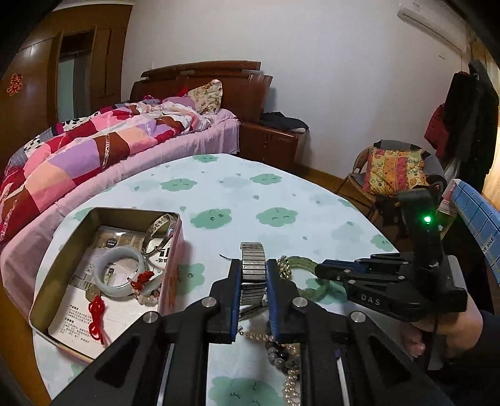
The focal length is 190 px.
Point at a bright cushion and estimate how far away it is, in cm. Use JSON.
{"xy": [393, 172], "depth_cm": 87.1}
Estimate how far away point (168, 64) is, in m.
1.776
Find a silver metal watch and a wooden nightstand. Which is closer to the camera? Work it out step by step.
Silver metal watch: pixel (252, 251), depth ~ 13.0 cm
Wooden nightstand: pixel (278, 148), depth ~ 152.9 cm
Comparison: 13.0 < 152.9
Closer: silver metal watch
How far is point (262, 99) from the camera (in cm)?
152.5
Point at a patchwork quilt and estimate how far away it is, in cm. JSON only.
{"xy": [118, 127], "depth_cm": 84.4}
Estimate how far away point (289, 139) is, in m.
1.450
